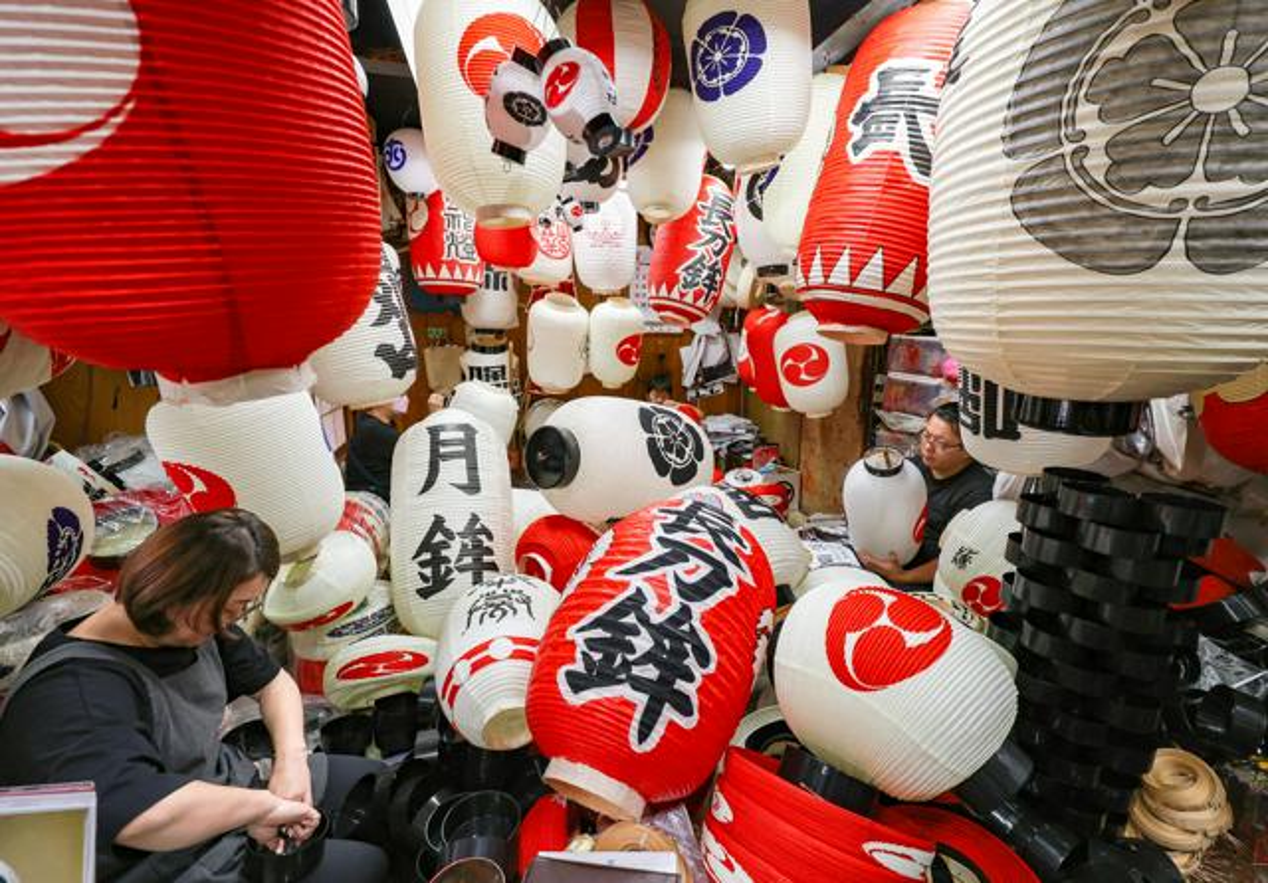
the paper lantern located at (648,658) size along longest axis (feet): 1.7
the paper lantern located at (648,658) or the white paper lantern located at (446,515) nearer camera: paper lantern
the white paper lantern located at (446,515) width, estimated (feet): 1.0
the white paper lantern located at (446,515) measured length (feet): 2.0
